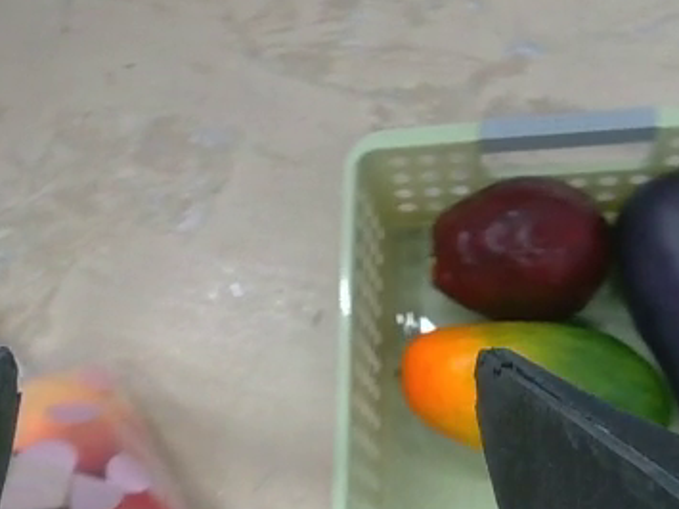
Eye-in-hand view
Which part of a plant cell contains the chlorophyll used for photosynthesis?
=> Chlorophyll is found in the chloroplasts.
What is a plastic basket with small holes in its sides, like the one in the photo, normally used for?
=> Holding and storing items
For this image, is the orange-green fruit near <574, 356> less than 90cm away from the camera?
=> yes
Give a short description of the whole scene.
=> A pale green plastic basket holding a few fruit-like or vegetable-like items sits on a worn, beige surface. Dark gripper fingers reach in from the lower edges of the view. A blurry orange, red and pink object is at the lower left, outside the basket.
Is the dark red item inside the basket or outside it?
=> The dark red item is inside the basket.
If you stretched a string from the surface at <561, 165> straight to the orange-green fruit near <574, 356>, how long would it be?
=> about 10cm
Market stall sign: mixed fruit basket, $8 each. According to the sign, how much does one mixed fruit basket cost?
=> One mixed fruit basket costs $8.
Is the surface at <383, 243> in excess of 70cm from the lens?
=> no
